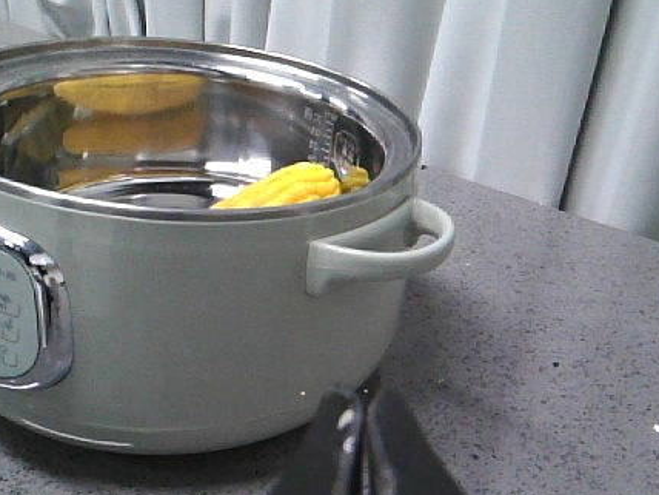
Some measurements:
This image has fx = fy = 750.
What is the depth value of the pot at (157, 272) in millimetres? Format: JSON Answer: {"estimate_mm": 288}
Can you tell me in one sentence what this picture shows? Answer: A pale grey-green cooker with a shiny metal interior sits on a speckled grey surface with a yellow ear of corn inside it, in front of light-coloured curtains.
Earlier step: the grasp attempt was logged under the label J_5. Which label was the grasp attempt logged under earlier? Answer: It was logged under the label J_5.
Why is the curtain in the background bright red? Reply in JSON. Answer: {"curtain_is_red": false, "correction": "The curtain is a pale whitish grey, not bright red."}
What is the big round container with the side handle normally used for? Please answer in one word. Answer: Cooking
